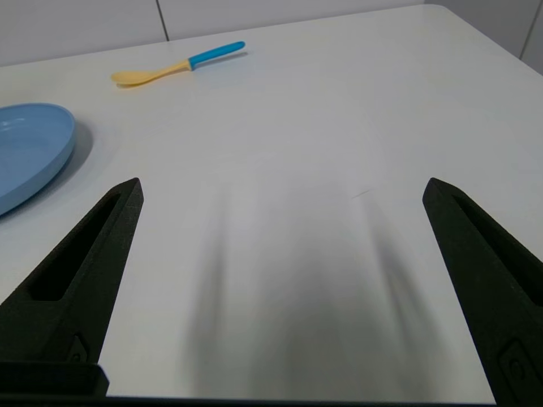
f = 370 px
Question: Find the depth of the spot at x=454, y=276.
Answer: Approx. 114 mm.

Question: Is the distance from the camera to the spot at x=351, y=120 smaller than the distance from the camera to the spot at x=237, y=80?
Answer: Yes.

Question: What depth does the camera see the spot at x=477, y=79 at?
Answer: Approx. 377 mm.

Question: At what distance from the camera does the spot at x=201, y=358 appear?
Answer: Approx. 187 mm.

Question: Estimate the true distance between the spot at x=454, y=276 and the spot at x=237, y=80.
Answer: Approx. 366 mm.

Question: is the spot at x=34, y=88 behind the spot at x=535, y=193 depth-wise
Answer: Yes.

